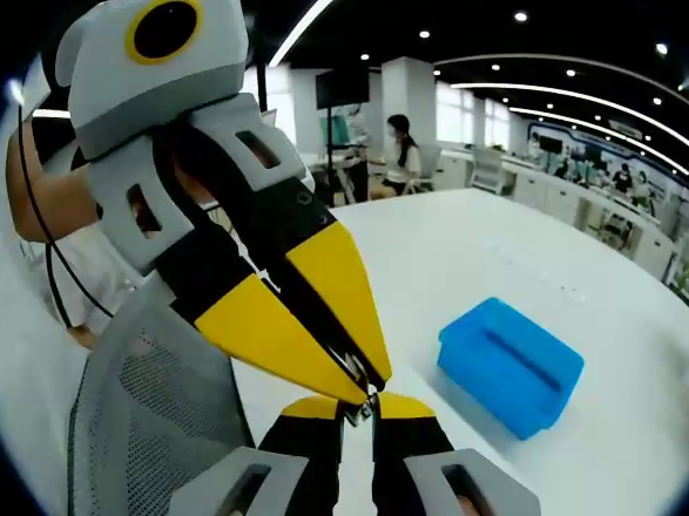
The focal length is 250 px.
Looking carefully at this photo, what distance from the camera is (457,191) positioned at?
1013 mm

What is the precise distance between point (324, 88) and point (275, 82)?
8.502ft

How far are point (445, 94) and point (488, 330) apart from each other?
222.01 inches

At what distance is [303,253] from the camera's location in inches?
2.82

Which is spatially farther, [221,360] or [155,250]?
[221,360]

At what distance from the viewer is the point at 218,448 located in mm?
170

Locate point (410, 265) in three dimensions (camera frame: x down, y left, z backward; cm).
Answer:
(1.5, -12.9, -47.9)

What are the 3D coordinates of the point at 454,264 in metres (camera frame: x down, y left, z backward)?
(0.012, -0.224, -0.472)

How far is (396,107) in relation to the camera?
348.9 centimetres

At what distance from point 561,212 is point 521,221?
184.5 cm

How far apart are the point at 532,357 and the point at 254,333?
1.112ft

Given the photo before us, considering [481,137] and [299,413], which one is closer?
[299,413]

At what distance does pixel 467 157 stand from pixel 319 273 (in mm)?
3330

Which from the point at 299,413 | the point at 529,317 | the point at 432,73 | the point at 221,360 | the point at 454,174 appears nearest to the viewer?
the point at 299,413

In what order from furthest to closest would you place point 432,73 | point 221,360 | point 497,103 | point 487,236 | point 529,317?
point 497,103 > point 432,73 > point 487,236 > point 529,317 > point 221,360

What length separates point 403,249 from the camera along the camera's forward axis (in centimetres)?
54.2

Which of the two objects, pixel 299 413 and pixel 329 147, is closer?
pixel 299 413

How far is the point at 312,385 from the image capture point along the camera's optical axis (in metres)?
0.065

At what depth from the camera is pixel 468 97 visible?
14.159 ft

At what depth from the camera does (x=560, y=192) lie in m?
1.676

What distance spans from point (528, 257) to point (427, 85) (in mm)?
4129

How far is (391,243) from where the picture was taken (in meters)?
0.568

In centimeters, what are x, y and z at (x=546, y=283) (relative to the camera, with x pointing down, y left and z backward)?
(4.6, -41.6, -38.8)
